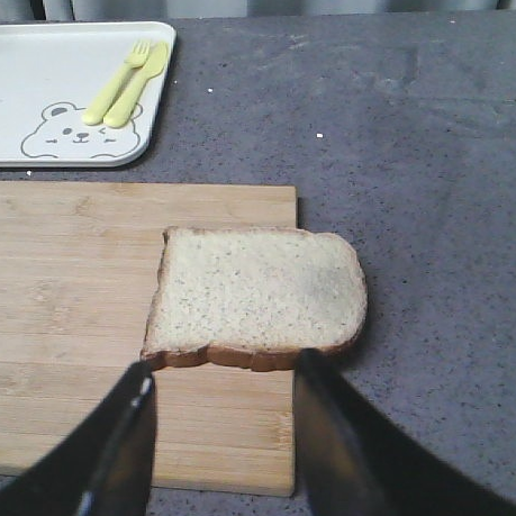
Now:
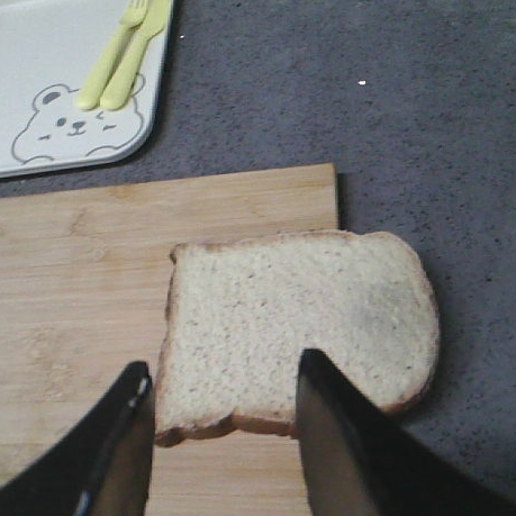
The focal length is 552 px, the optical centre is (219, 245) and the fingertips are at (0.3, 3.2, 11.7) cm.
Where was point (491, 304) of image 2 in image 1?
[405, 297]
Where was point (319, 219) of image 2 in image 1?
[282, 224]
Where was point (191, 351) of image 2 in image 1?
[178, 301]
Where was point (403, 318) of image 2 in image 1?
[341, 291]
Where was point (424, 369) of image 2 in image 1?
[354, 325]
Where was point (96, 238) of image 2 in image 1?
[97, 219]
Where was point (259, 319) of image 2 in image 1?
[233, 284]
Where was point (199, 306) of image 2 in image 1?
[186, 270]
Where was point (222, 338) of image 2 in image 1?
[203, 294]
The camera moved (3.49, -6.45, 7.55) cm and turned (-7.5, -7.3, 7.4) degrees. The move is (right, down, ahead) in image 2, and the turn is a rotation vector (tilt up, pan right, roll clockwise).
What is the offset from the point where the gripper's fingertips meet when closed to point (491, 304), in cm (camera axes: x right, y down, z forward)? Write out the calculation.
In image 1: (405, 297)
Lens distortion: small
Without the rotation = (405, 297) rotated by (7.5, 7.3, -7.4) degrees = (488, 195)
Parallax in y = 195 − 304 = -109 px
Pixels from centre = 195 − 245 = -50 px
Depth = (focal length × move down − pixels from centre × move ahead) / parallax = (552 × (-6.45) − (-50) × 7.55) / (-109) = (-3560.4 − (-377.5)) / (-109) = -3182.9 / (-109) = 29.2 cm
Right of the camera = (x − centre x) × depth / focal length = (491 − 219) × 29.2 / 552 = 14.4 cm
Down from the camera = (y − centre y) × depth / focal length = (304 − 245) × 29.2 / 552 = 3.1 cm
Offset = (right, down, depth) − fingertips = (14.4, 3.1, 29.2) − (0.3, 3.2, 11.7) = (14.1, -0.1, 17.5) cm
Between the fingers? no
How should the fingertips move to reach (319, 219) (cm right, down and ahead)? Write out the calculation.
In image 1: (282, 224)
Lens distortion: small
Without the rotation = (282, 224) rotated by (7.5, 7.3, -7.4) degrees = (348, 137)
Parallax in y = 137 − 219 = -82 px
Pixels from centre = 137 − 245 = -108 px
Depth = (focal length × move down − pixels from centre × move ahead) / parallax = (552 × (-6.45) − (-108) × 7.55) / (-82) = (-3560.4 − (-815.4)) / (-82) = -2745 / (-82) = 33.5 cm
Right of the camera = (x − centre x) × depth / focal length = (319 − 219) × 33.5 / 552 = 6.1 cm
Down from the camera = (y − centre y) × depth / focal length = (219 − 245) × 33.5 / 552 = -1.6 cm
Offset = (right, down, depth) − fingertips = (6.1, -1.6, 33.5) − (0.3, 3.2, 11.7) = (5.8, -4.8, 21.8) cm
Between the fingers? no
